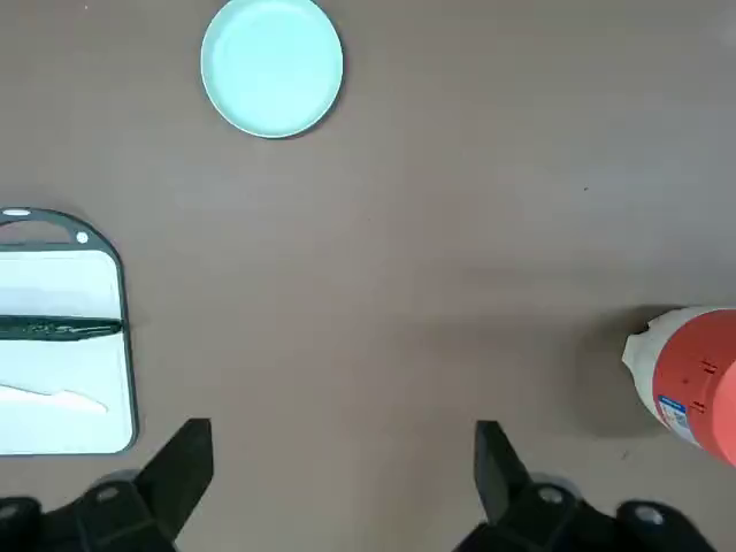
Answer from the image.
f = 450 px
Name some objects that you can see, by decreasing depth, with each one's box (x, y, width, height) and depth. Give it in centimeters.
- white knife: [0, 384, 108, 30], 65.5 cm
- white cutting board: [0, 208, 137, 247], 65.5 cm
- green cucumber: [0, 315, 123, 27], 62.0 cm
- turquoise plate: [201, 0, 142, 138], 58.8 cm
- red and white container: [622, 307, 114, 159], 50.6 cm

